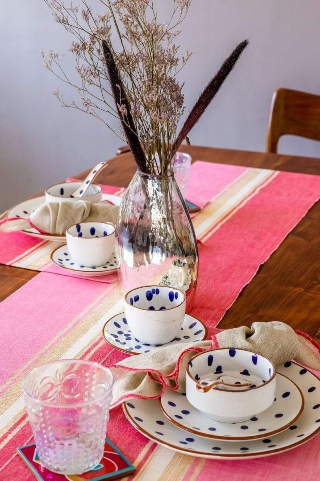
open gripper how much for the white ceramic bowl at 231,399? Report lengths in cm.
I'd put it at 10.2 cm.
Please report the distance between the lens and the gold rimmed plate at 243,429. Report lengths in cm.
101.4 cm or so.
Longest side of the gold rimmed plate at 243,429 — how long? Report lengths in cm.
Roughly 15.3 cm at its longest.
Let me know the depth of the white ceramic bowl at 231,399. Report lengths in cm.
The white ceramic bowl at 231,399 sits about 99.6 cm away.
